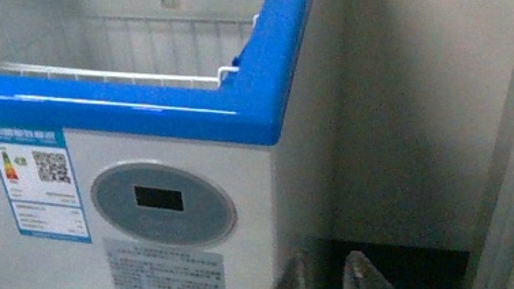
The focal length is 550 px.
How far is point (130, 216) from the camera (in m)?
0.420
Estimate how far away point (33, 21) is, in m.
0.813
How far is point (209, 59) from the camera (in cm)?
89.8
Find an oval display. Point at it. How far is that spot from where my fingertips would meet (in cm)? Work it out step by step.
Where the fingertips would meet: at (319, 270), depth ≈ 10.0 cm
Oval display: at (162, 203), depth ≈ 40.8 cm
Ahead = object depth − fingertip depth = 40.8 − 10.0 = 30.8 cm
Right of the fingertips ≈ -9.4 cm
Down from the fingertips ≈ 1.9 cm
Straight-line distance = √(ahead² + right² + down²) = √(30.8² + (-9.4)² + 1.9²) = 32.3 cm
